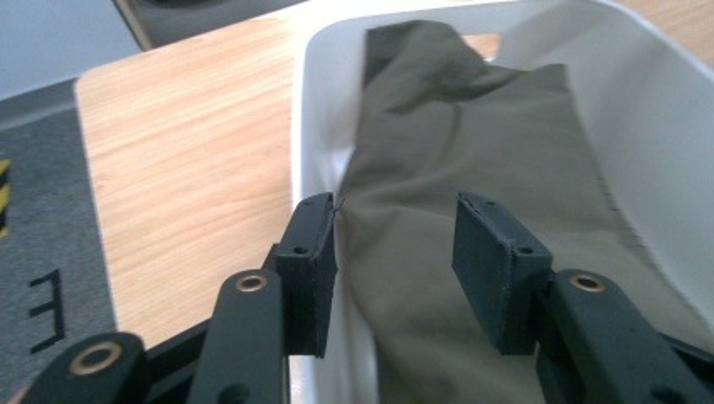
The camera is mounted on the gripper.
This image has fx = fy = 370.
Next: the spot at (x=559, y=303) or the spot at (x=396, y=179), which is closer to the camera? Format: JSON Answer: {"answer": "spot at (x=559, y=303)"}
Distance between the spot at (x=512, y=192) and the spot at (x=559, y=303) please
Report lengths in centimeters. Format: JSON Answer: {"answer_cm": 13.6}
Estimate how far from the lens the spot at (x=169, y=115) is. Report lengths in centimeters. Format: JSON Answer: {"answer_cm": 32.4}
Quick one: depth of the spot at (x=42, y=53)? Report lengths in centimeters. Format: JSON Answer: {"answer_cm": 116.3}
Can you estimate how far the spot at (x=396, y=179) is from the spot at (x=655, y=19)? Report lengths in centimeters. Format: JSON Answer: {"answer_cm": 38.6}
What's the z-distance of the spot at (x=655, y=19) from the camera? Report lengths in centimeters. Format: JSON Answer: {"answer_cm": 38.2}
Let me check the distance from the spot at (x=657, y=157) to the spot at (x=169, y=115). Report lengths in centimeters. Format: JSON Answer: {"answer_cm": 36.3}
